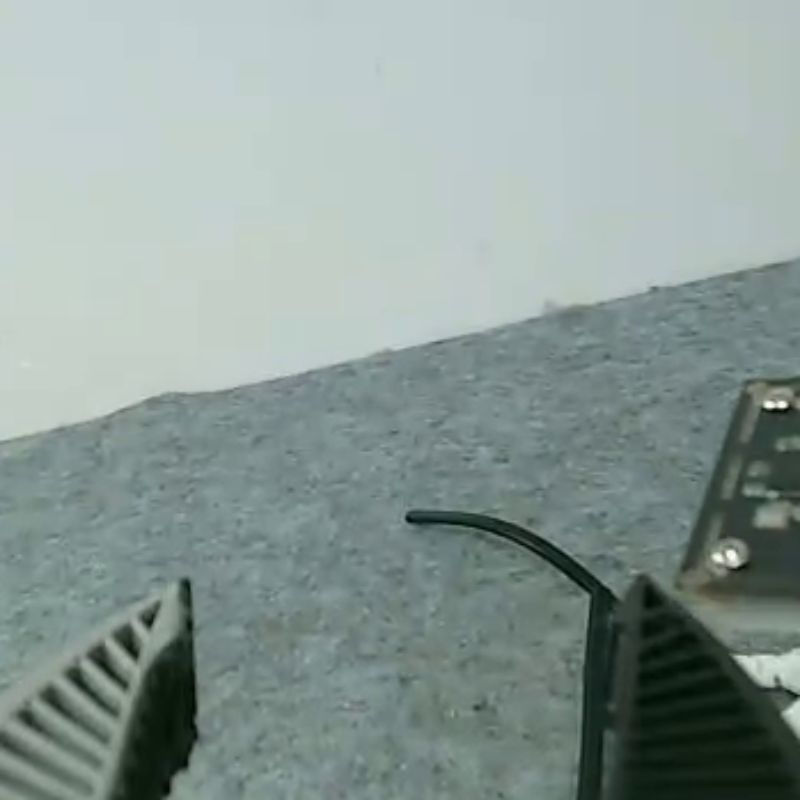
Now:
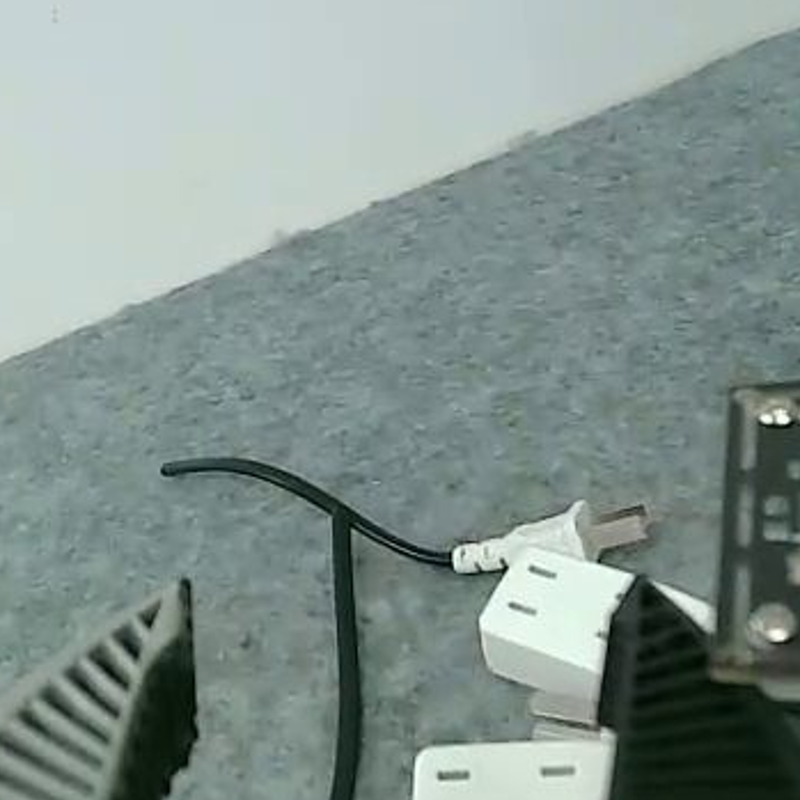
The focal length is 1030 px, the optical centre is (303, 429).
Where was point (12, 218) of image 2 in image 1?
[297, 249]
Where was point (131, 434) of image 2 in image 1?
[377, 475]
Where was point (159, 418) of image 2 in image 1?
[406, 464]
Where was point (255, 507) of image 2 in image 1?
[502, 571]
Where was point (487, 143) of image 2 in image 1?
[787, 245]
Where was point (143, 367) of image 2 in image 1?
[394, 412]
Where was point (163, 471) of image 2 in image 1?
[408, 517]
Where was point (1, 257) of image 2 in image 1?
[278, 284]
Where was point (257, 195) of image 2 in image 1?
[536, 263]
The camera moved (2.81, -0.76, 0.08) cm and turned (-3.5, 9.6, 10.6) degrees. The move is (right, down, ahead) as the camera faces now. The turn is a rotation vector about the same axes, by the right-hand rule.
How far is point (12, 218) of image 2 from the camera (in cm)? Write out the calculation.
Match in image 1: (297, 249)
Lens distortion: small
Without the rotation = (297, 249) rotated by (3.5, -9.6, -10.6) degrees = (82, 200)
Parallax in x = 82 − 12 = 70 px
Pixels from centre = 82 − 303 = -221 px
Depth = (focal length × move right − pixels from centre × move ahead) / parallax = (1030 × 2.81 − (-221) × 0.08) / 70 = (2894.3 − (-17.68)) / 70 = 2911.98 / 70 = 41.6 cm
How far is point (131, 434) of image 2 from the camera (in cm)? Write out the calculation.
Match in image 1: (377, 475)
Lens distortion: small
Without the rotation = (377, 475) rotated by (3.5, -9.6, -10.6) degrees = (206, 414)
Parallax in x = 206 − 131 = 75 px
Pixels from centre = 206 − 303 = -97 px
Depth = (focal length × move right − pixels from centre × move ahead) / parallax = (1030 × 2.81 − (-97) × 0.08) / 75 = (2894.3 − (-7.76)) / 75 = 2902.06 / 75 = 38.7 cm
